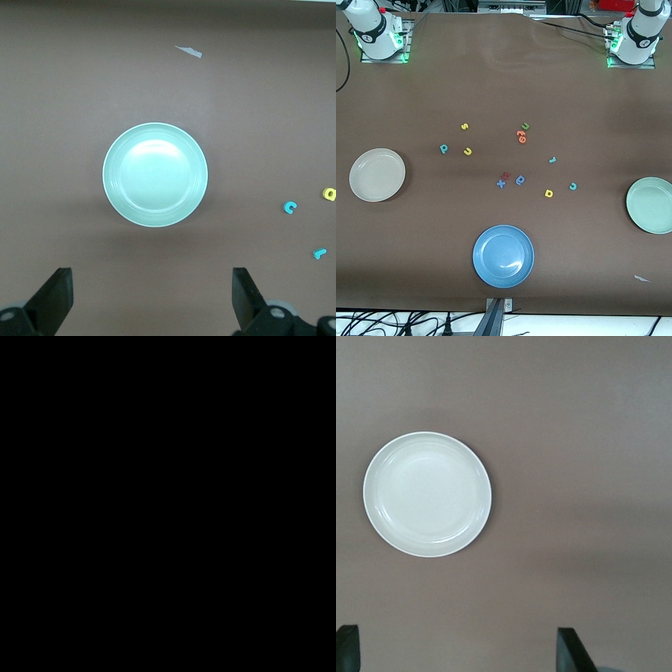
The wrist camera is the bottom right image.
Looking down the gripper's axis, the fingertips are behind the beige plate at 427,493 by 15.3 in.
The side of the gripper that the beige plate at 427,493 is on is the left.
